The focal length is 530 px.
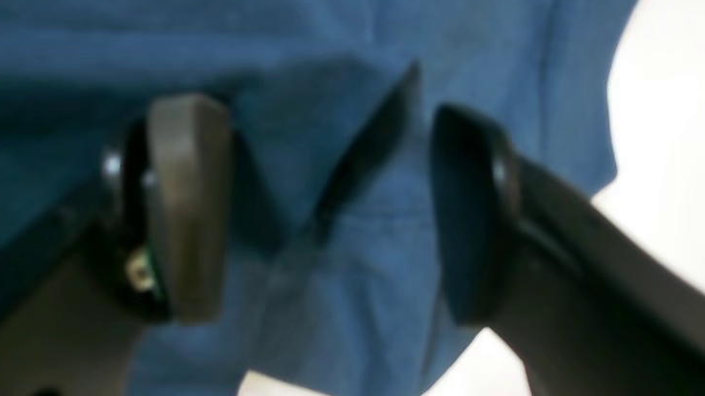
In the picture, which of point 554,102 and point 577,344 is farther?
point 554,102

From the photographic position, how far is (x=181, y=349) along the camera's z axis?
5.75 inches

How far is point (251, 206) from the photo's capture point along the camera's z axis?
0.144m

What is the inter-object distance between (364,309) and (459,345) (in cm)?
3.3

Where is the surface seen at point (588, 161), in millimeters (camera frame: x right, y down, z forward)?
(73, -12, 167)

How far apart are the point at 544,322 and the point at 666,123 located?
0.125 meters

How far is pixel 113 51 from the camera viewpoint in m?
0.130

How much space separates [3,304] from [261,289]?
0.092 meters

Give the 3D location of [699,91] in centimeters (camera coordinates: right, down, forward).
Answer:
(11.2, -3.5, 17.5)

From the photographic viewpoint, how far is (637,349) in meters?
0.063

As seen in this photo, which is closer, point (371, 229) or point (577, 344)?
point (577, 344)

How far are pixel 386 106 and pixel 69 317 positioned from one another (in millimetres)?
100

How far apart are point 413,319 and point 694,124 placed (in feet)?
0.369

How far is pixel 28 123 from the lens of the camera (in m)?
0.119

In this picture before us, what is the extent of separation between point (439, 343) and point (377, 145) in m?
0.064

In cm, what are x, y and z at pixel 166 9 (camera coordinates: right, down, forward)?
(-4.9, -5.0, 13.6)

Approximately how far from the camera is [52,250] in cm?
7.1

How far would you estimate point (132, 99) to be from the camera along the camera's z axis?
127 mm

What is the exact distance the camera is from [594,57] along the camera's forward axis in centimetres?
16.3

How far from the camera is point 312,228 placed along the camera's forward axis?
152 millimetres
